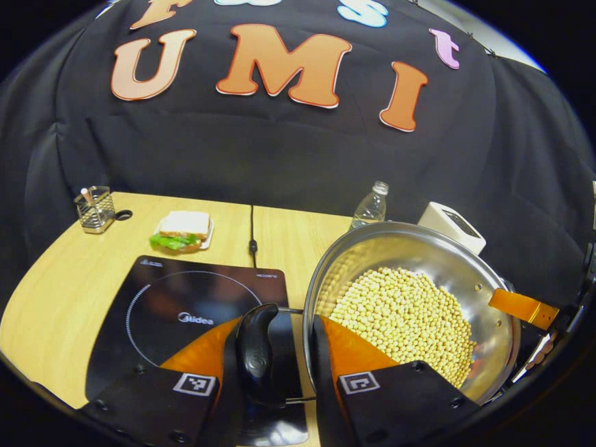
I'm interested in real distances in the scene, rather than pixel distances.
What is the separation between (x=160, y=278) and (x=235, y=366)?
0.263 meters

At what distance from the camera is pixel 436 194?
2.513 ft

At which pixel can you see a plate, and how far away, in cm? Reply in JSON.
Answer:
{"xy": [208, 239], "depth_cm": 43.9}

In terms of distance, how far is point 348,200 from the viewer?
74.7 cm

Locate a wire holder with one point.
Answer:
[95,209]

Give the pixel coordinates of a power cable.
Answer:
(252, 241)

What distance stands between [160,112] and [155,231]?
0.423 meters

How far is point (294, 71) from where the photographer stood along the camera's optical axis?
473 millimetres

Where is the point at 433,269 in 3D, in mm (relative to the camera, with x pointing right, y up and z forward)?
(156, -58, 209)

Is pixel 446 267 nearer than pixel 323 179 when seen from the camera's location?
Yes

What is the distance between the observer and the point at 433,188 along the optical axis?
75.1 centimetres

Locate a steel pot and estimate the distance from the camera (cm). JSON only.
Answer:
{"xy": [418, 247], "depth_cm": 20.8}

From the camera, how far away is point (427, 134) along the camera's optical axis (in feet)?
2.062

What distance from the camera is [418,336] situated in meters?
0.154

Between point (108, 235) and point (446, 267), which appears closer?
point (446, 267)

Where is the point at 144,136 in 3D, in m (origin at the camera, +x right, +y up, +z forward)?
(-0.483, 0.323, 0.518)

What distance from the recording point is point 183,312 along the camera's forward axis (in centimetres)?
23.2

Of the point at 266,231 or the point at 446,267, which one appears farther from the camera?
the point at 266,231

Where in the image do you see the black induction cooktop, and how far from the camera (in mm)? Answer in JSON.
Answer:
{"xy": [177, 295], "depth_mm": 253}

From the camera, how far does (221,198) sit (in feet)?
2.217

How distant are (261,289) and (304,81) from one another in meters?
0.602

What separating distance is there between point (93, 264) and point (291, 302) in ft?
1.332
